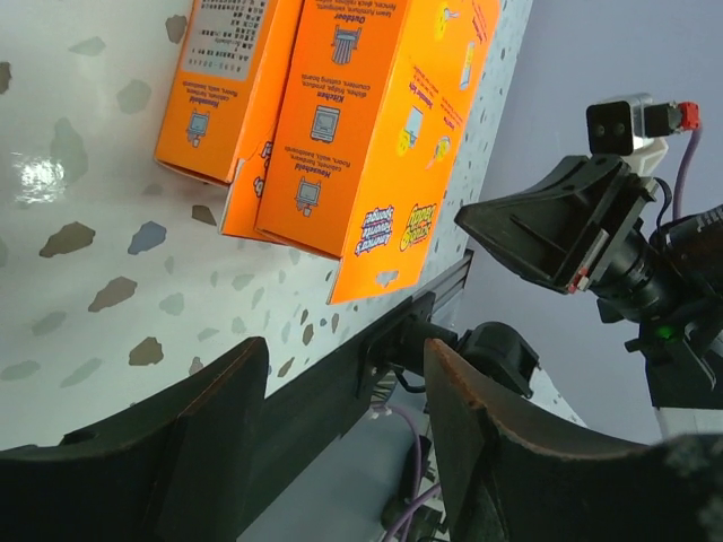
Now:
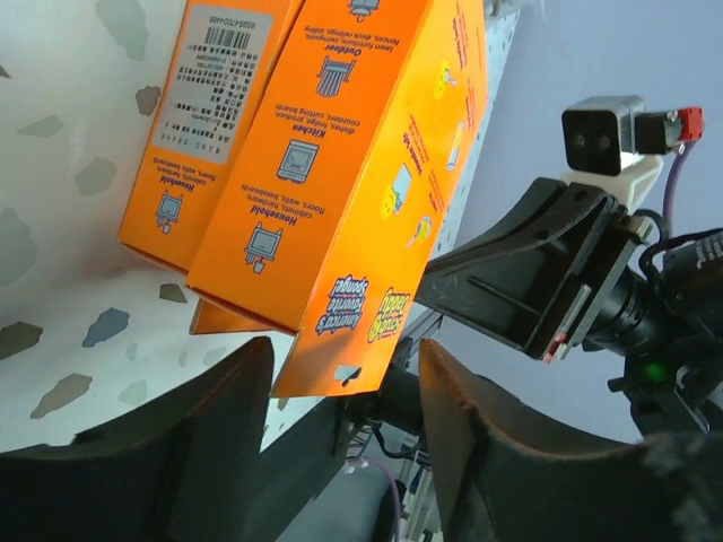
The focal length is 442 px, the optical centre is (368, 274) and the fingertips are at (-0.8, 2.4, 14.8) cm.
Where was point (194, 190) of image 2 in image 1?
[219, 106]
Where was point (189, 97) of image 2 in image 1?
[212, 23]
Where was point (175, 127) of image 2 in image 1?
[201, 51]
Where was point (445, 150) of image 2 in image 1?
[455, 75]
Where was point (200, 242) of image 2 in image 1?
[232, 160]
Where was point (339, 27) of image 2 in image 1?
out of view
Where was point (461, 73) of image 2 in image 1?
[463, 2]
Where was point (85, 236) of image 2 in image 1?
[127, 151]
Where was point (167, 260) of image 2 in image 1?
[199, 171]
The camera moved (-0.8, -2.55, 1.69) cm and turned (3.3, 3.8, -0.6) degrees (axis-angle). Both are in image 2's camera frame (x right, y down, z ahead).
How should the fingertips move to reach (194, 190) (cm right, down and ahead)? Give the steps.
In image 1: (219, 106)
Lens distortion: small
Corrected for the turn = (219, 106) rotated by (-3.3, -3.8, 0.6) degrees = (191, 129)
Parallax in y = 129 − 190 = -61 px
Pixels from centre = 129 − 274 = -145 px
Depth = (focal length × move down − pixels from centre × move ahead) / parallax = (442 × (-2.55) − (-145) × 1.69) / (-61) = (-1127.1 − (-245.05)) / (-61) = -882.05 / (-61) = 14.5 cm
Right of the camera = (x − centre x) × depth / focal length = (194 − 368) × 14.5 / 442 = -5.7 cm
Down from the camera = (y − centre y) × depth / focal length = (190 − 274) × 14.5 / 442 = -2.8 cm
Offset = (right, down, depth) − fingertips = (-5.7, -2.8, 14.5) − (-0.8, 2.4, 14.8) = (-4.9, -5.2, -0.3) cm
Would closing now pinch that exact spot? no
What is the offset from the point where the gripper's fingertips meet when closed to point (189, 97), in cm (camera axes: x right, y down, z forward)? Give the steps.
In image 1: (212, 23)
Lens distortion: small
Corrected for the turn = (212, 23) rotated by (-3.3, -3.8, 0.6) degrees = (186, 48)
Parallax in y = 48 − 97 = -49 px
Pixels from centre = 48 − 274 = -226 px
Depth = (focal length × move down − pixels from centre × move ahead) / parallax = (442 × (-2.55) − (-226) × 1.69) / (-49) = (-1127.1 − (-381.94)) / (-49) = -745.16 / (-49) = 15.2 cm
Right of the camera = (x − centre x) × depth / focal length = (189 − 368) × 15.2 / 442 = -6.2 cm
Down from the camera = (y − centre y) × depth / focal length = (97 − 274) × 15.2 / 442 = -6.1 cm
Offset = (right, down, depth) − fingertips = (-6.2, -6.1, 15.2) − (-0.8, 2.4, 14.8) = (-5.4, -8.5, 0.4) cm
Would closing now pinch that exact spot? no
